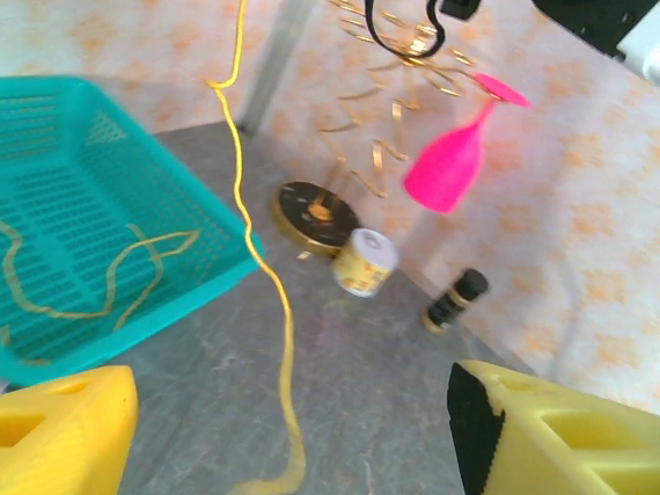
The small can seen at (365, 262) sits 60.9 cm from the camera.
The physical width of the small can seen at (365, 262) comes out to 7.2 cm.
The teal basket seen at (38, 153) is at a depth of 57.0 cm.
